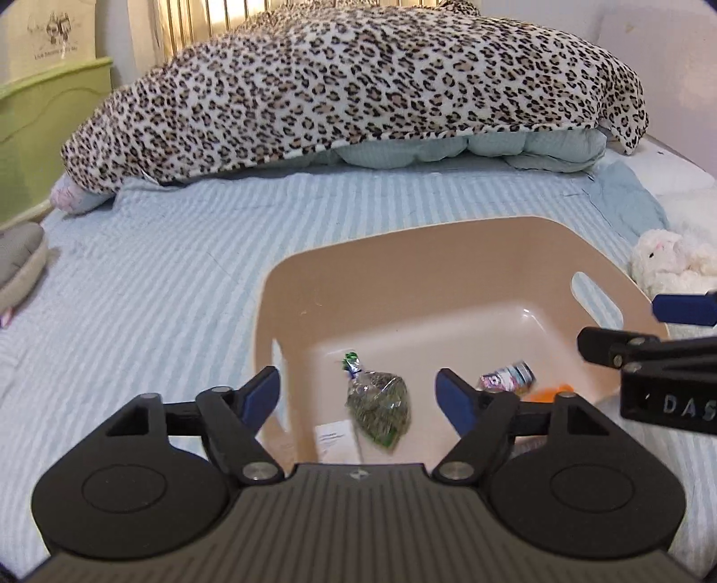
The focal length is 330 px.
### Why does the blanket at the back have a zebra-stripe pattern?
The blanket at the back actually has a leopard-spot pattern, not zebra stripes.

### What is the distance between the camera and the spot at <173, 385>? I need it in centimetres. Roughly is fine.
30 cm

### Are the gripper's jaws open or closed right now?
The gripper is open, with its two jaws held well apart.

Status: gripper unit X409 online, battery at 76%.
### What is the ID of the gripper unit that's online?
The gripper unit that's online is X409.

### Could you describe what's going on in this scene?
A black gripper with blue tips is reaching toward a tan plastic basin that sits on a light blue striped bed covering and holds a few small items. Behind it is a bundle of bedding under a leopard-print blanket, with a green container off to the left and a pale plush toy to the right.

